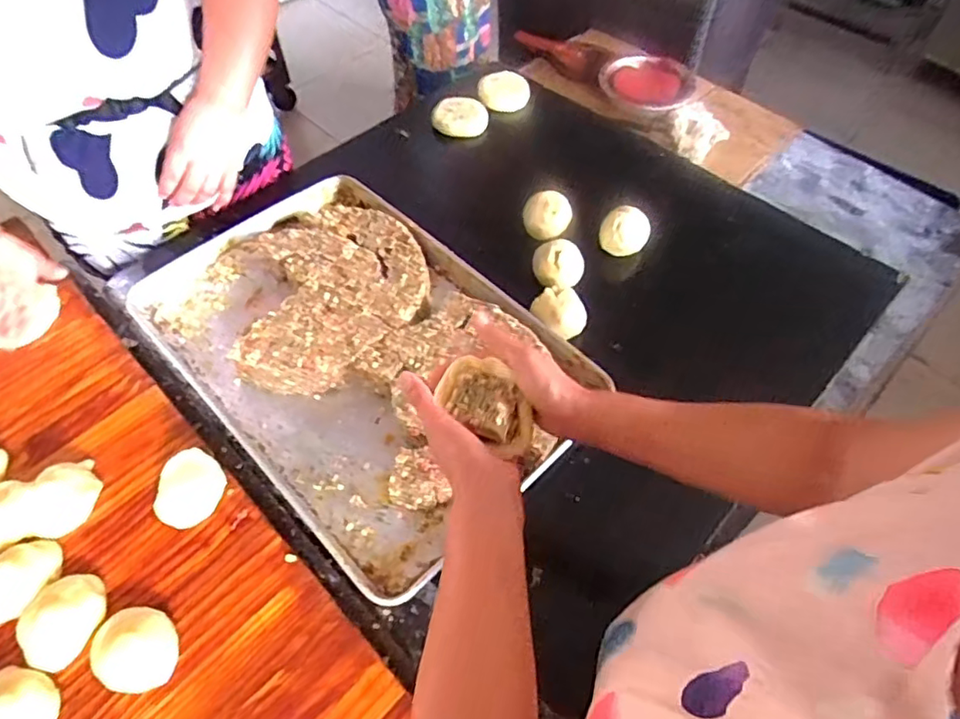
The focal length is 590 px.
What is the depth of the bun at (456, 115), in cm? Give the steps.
Endpoints: (430, 117), (489, 117)
True span ~ 11.3 cm
Span in pixels = 489 - 430 = 59 px
Distance = focal length * true span / span in pixels = 590 * 11.3 / 59 = 113.0 cm
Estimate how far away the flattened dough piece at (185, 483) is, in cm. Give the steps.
Endpoints: (190, 447), (190, 528)
True span ~ 9.4 cm
Span in pixels = 528 - 447 = 81 px
Distance = focal length * true span / span in pixels = 590 * 9.4 / 81 = 68.5 cm
